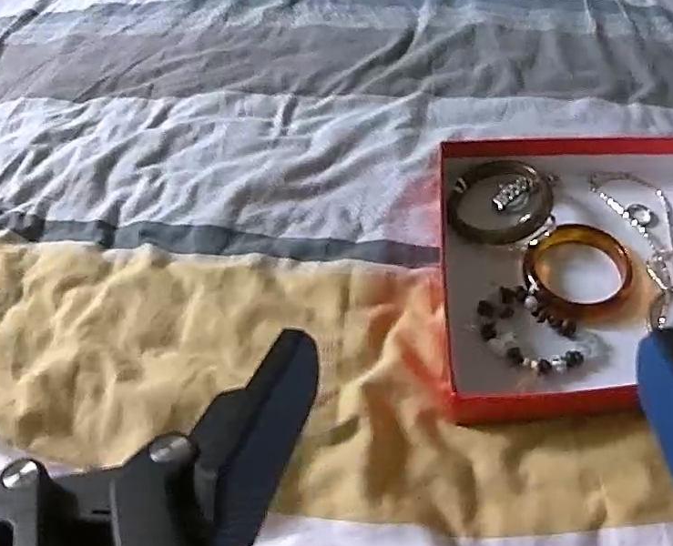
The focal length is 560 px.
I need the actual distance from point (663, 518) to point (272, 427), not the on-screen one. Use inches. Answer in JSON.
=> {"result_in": 9.4}
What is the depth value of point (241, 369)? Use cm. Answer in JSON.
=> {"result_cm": 33.5}
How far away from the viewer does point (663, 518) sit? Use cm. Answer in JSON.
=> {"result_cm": 23.1}
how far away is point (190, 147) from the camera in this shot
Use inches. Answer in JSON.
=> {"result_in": 19.0}
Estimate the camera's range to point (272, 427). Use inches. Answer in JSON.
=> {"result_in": 3.8}
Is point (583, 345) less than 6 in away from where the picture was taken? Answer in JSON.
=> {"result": false}
